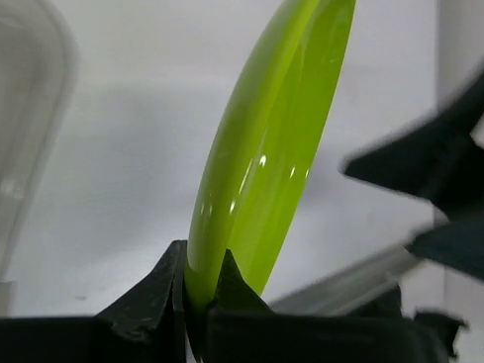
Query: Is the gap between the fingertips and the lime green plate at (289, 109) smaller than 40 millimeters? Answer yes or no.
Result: no
